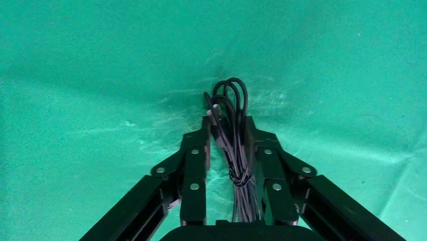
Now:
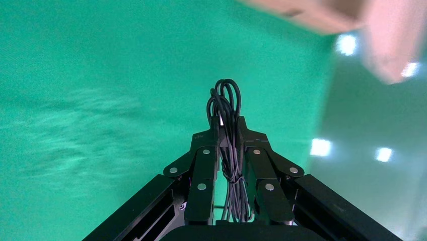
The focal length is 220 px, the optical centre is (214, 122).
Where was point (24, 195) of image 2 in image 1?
hidden
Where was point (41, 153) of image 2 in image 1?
[152, 149]
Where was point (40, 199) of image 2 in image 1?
hidden
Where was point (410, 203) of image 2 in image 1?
out of view
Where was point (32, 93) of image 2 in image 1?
[147, 57]
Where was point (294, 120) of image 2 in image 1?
out of view
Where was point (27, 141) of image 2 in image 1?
[136, 132]
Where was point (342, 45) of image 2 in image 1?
out of view
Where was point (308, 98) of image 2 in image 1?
out of view
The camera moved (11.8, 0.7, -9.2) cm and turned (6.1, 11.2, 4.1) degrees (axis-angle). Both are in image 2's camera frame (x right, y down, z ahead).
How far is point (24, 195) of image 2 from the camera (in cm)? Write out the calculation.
In image 1: hidden, so can't triangulate
Depth ≈ 24.4 cm
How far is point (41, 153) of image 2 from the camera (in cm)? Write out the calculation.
In image 1: (152, 149)
Lens distortion: small
Without the rotation = (152, 149) rotated by (-6.1, -11.2, -4.1) degrees = (104, 183)
Parallax in x = 104 - 41 = 63 px
Pixels from centre = 104 - 214 = -110 px
Depth = (focal length × move right - pixels from centre × move ahead) / parallax = (220 × 11.8 - (-110) × (-9.2)) / 63 = (2596 - 1012) / 63 = 1584 / 63 = 25.1 cm
